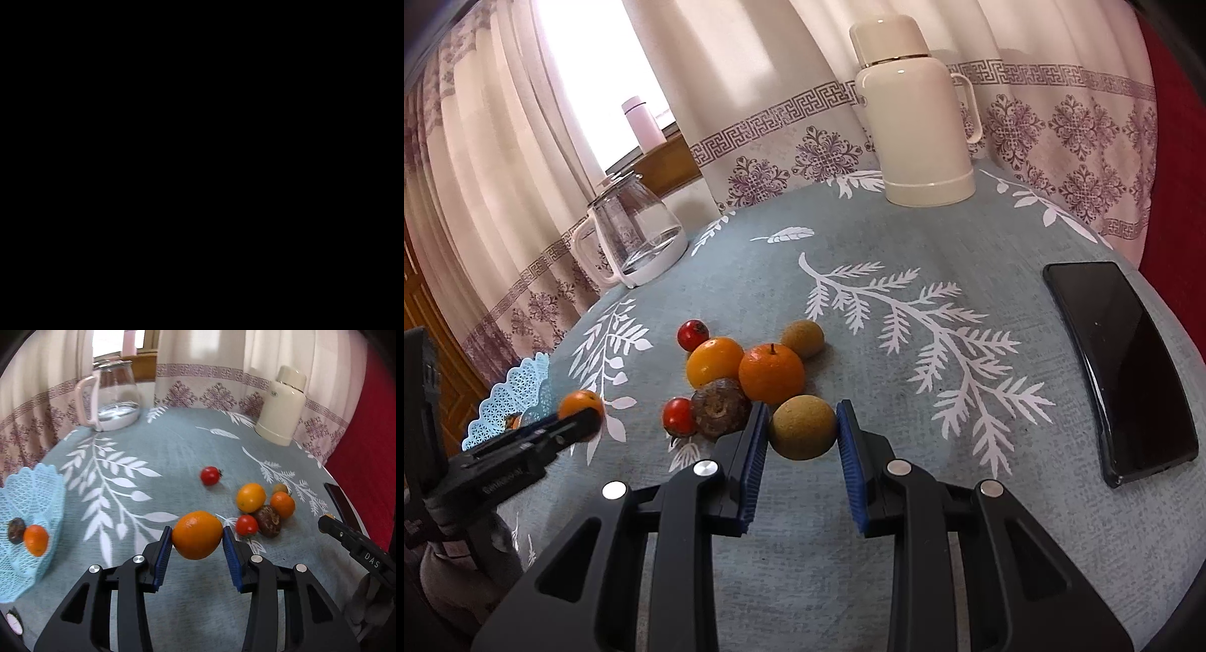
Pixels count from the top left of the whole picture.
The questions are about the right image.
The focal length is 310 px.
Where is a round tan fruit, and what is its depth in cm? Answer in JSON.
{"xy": [803, 428], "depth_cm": 10.8}
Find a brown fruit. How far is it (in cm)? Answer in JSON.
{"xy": [720, 409], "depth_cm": 17.9}
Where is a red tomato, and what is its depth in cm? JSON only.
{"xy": [677, 417], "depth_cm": 18.7}
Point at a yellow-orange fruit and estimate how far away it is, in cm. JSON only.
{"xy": [713, 361], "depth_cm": 20.5}
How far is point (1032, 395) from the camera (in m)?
0.128
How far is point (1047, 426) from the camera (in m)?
0.112
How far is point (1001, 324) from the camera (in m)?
0.168
